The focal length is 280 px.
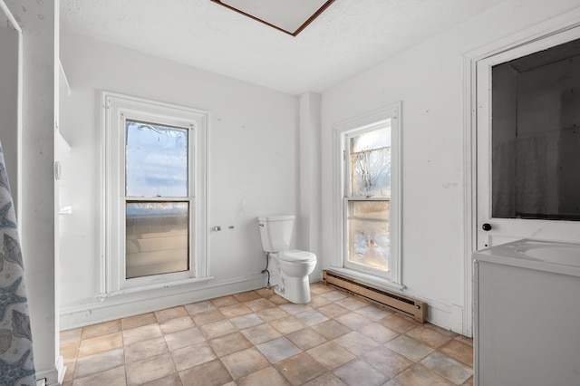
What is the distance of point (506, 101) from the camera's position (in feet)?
6.22

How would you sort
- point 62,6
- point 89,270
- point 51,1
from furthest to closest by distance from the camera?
point 89,270
point 62,6
point 51,1

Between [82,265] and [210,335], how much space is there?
3.92 feet

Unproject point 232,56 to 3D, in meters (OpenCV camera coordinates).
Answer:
(-0.53, -1.26, 2.60)

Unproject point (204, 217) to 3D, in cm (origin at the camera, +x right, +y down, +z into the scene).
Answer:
(-86, 24, 283)

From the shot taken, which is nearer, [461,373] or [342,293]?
[461,373]

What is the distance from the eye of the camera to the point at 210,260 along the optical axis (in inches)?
113

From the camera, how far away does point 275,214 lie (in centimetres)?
331

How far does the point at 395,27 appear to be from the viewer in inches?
84.9

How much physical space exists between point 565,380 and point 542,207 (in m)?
1.12

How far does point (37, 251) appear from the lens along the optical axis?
151cm

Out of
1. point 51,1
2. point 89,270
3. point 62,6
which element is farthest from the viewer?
point 89,270

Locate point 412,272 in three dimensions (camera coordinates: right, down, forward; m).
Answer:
(1.07, 0.69, 2.47)

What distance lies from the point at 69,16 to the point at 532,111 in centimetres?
321

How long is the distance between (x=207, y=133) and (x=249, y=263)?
146 centimetres

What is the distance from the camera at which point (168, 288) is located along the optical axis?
8.72ft

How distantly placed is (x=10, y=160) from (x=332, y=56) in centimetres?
241

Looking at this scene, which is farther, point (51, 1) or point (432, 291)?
point (432, 291)

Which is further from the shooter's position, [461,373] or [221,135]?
[221,135]

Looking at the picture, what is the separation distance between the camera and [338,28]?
85.5 inches

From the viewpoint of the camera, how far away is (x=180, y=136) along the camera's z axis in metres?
2.78

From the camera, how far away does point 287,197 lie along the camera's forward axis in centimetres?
341

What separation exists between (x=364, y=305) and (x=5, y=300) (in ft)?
8.34
